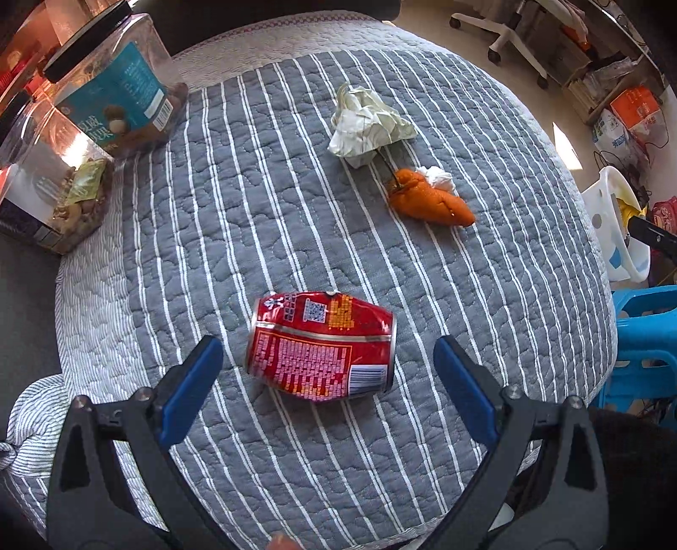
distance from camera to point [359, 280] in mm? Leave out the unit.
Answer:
182
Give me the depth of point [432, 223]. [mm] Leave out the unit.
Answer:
194
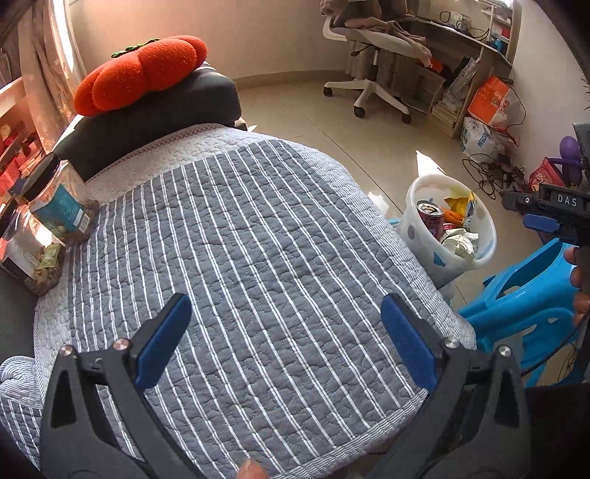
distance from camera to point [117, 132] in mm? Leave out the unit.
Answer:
382
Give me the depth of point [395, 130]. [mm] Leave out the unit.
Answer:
1032
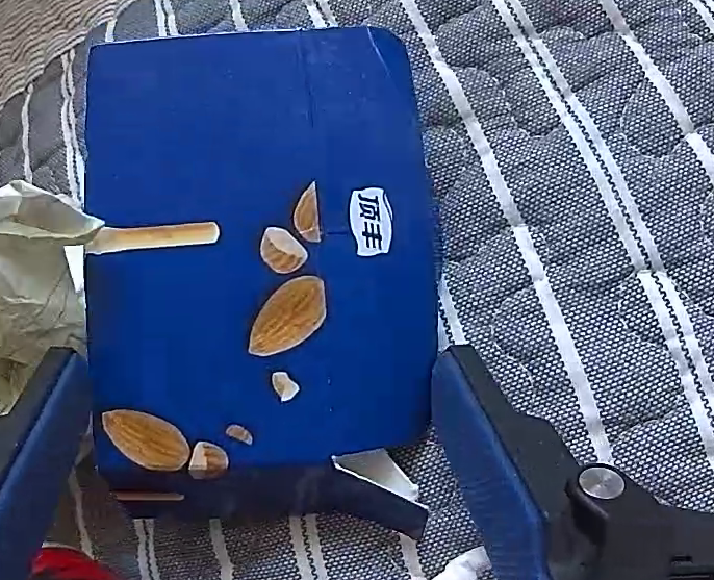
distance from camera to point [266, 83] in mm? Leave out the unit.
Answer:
125
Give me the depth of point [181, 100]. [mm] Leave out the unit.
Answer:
121
